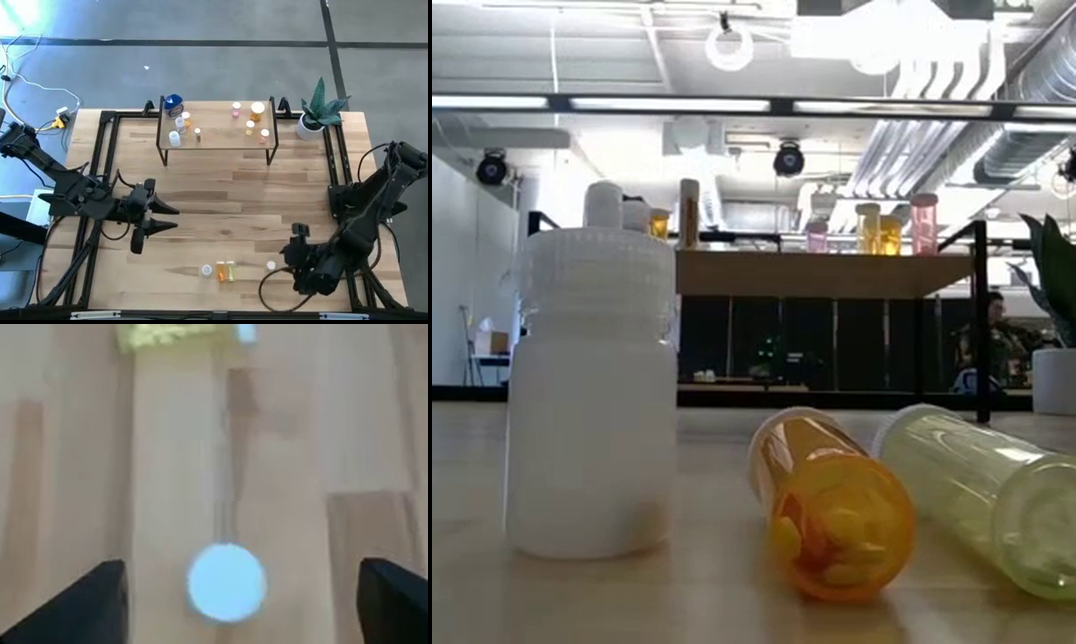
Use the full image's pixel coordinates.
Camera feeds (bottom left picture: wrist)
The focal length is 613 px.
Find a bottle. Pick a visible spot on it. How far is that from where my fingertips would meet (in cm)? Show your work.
Where the fingertips would meet: pixel (253, 583), depth ≈ 10.9 cm
Bottle: pixel (227, 582), depth ≈ 21.0 cm
Forward = object depth − fingertip depth = 21.0 − 10.9 = 10.1 cm
Right of the fingertips ≈ 0.1 cm
Down from the fingertips ≈ 1.7 cm
Straight-line distance = √(forward² + right² + down²) = √(10.1² + 0.1² + 1.7²) = 10.2 cm
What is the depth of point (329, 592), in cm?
26.7
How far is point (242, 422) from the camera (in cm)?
29.0
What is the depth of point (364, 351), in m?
0.297
